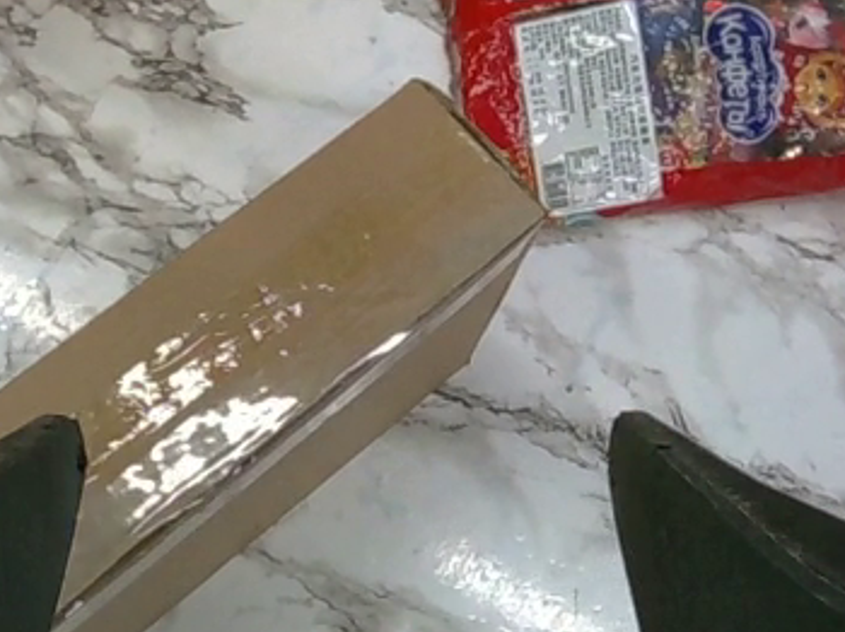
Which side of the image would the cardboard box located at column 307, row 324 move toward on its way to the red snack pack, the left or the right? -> right
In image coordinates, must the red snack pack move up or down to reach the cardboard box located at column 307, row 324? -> down
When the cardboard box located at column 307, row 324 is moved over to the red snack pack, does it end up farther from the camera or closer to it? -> farther
